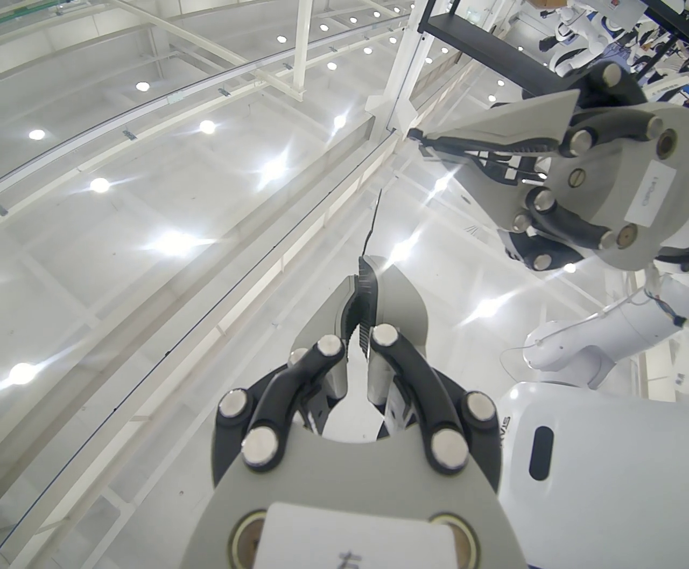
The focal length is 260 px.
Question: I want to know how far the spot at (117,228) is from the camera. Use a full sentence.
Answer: The distance between the lens and the spot at (117,228) is 2947 mm.

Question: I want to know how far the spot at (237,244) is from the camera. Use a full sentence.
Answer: The distance between the lens and the spot at (237,244) is 3453 mm.

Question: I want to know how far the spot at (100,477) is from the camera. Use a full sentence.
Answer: The distance between the lens and the spot at (100,477) is 2536 mm.

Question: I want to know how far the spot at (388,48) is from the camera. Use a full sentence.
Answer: The distance between the lens and the spot at (388,48) is 5257 mm.

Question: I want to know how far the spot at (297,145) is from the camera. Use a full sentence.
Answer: The distance between the lens and the spot at (297,145) is 3923 mm.

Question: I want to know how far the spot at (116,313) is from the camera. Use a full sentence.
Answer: The distance between the lens and the spot at (116,313) is 2751 mm.

